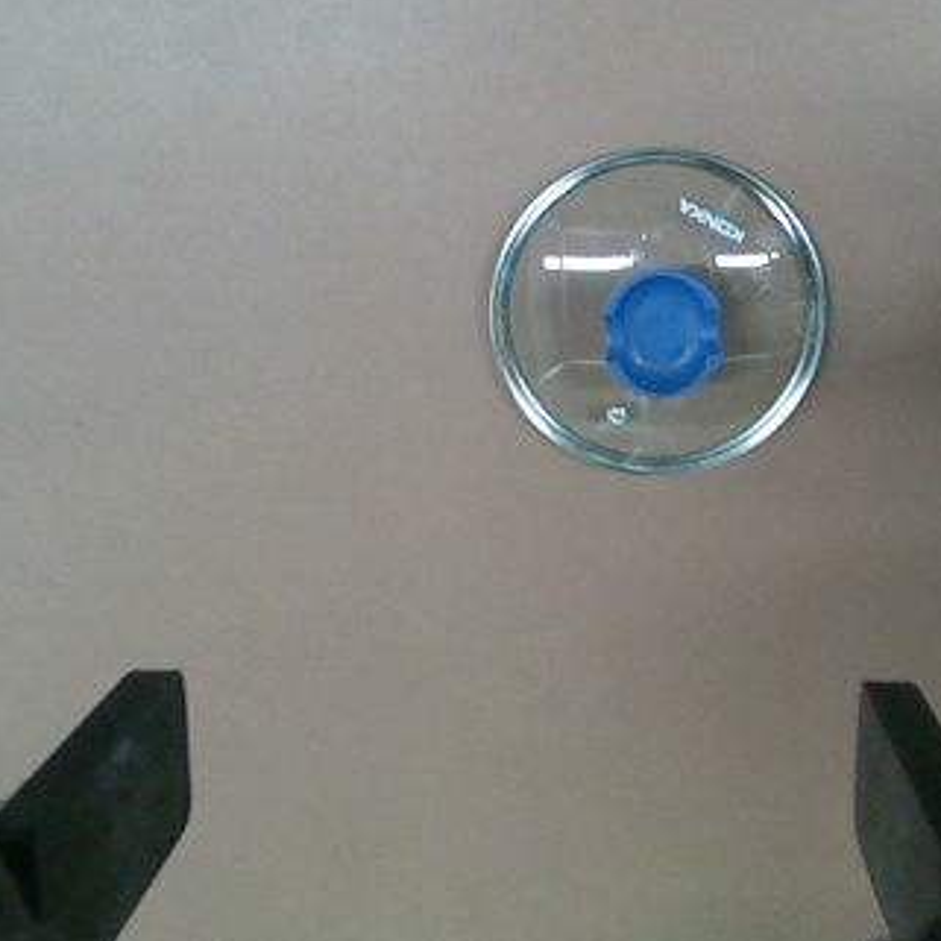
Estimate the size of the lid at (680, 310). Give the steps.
Physical size: about 17.2 cm
Opposite edges: (493, 310), (825, 310)
Size in the image = 825 - 493 = 332 px
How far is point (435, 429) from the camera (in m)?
0.607
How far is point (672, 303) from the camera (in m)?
0.536
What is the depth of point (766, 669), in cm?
63.2
